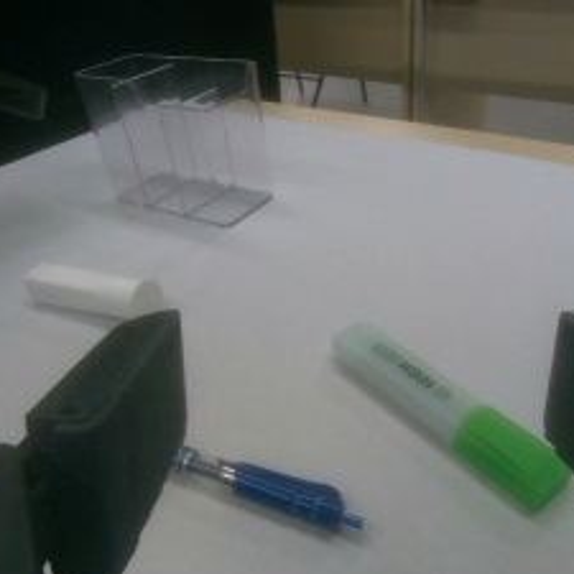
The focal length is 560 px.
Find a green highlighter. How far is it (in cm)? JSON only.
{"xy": [485, 440], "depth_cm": 21.2}
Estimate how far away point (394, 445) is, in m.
0.231
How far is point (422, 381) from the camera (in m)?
0.239
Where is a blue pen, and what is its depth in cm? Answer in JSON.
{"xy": [307, 501], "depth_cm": 20.1}
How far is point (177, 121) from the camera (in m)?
0.370
